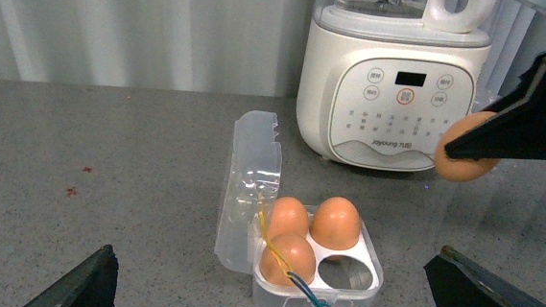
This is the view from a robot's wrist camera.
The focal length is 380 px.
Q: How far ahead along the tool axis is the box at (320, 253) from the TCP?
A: About 158 millimeters.
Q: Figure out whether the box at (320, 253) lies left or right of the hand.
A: Right, I think.
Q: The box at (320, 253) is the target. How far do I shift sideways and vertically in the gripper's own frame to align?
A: It's 56 millimeters to the right and 135 millimeters down in the gripper's frame.
